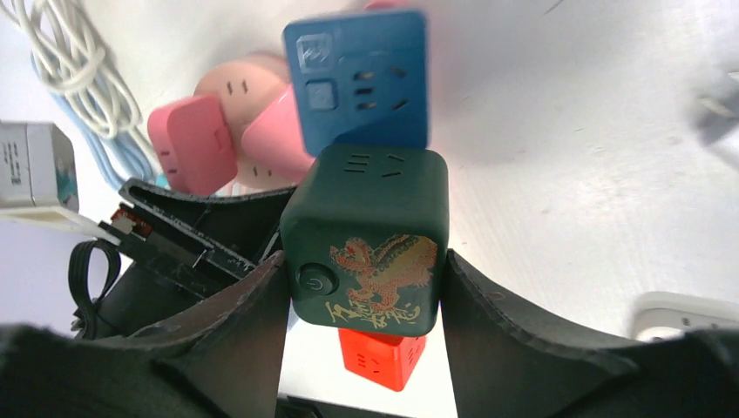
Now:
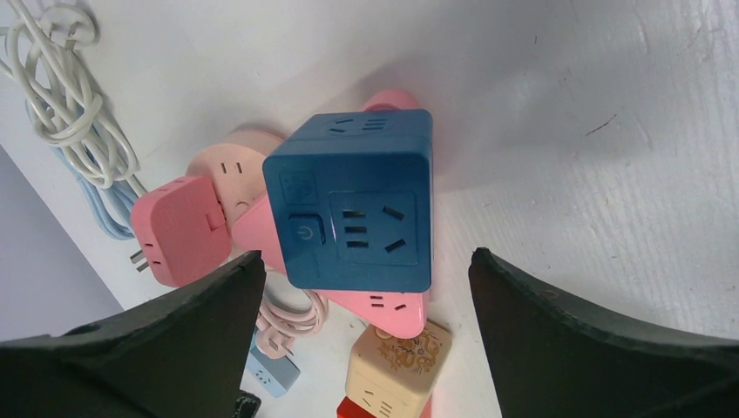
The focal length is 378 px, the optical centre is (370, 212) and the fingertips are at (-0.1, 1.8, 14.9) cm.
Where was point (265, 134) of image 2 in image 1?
[268, 57]
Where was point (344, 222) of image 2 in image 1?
[354, 84]
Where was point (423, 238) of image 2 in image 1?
[423, 97]
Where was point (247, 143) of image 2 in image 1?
[252, 62]
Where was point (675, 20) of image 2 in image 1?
out of view
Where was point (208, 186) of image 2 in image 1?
[216, 106]
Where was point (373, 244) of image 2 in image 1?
[380, 104]
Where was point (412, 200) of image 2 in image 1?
[414, 57]
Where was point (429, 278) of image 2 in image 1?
[426, 138]
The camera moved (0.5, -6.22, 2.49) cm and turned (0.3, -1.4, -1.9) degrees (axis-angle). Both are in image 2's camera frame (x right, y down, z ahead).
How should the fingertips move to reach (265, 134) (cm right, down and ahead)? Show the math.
In image 1: (268, 57)
Lens distortion: small
Without the rotation = (268, 57) rotated by (-0.3, 1.4, 1.9) degrees = (283, 57)
Shift in y = 57 - 134 = -77 px
Pixels from centre = 57 - 212 = -155 px
Depth = (focal length * move down - pixels from centre * move ahead) / shift = (378 * (-6.22) - (-155) * 2.49) / (-77) = (-2351.16 - (-385.95)) / (-77) = -1965.21 / (-77) = 25.5 cm
Right of the camera = (x - centre x) * depth / focal length = (265 - 370) * 25.5 / 378 = -7.1 cm
Down from the camera = (y - centre y) * depth / focal length = (134 - 212) * 25.5 / 378 = -5.3 cm
From the fingertips = (right, down, depth) - fingertips = (-7.1, -5.3, 25.5) - (-0.1, 1.8, 14.9) = (-7.0, -7.1, 10.6) cm
Would closing now pinch that exact spot? no
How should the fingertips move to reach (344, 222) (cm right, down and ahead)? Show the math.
In image 1: (354, 84)
Lens distortion: small
Without the rotation = (354, 84) rotated by (-0.3, 1.4, 1.9) degrees = (367, 86)
Shift in y = 86 - 222 = -136 px
Pixels from centre = 86 - 212 = -126 px
Depth = (focal length * move down - pixels from centre * move ahead) / shift = (378 * (-6.22) - (-126) * 2.49) / (-136) = (-2351.16 - (-313.74)) / (-136) = -2037.42 / (-136) = 15.0 cm
Right of the camera = (x - centre x) * depth / focal length = (344 - 370) * 15.0 / 378 = -1.0 cm
Down from the camera = (y - centre y) * depth / focal length = (222 - 212) * 15.0 / 378 = 0.4 cm
From the fingertips = (right, down, depth) - fingertips = (-1.0, 0.4, 15.0) - (-0.1, 1.8, 14.9) = (-0.9, -1.4, 0.1) cm
Would closing now pinch that exact spot? maybe
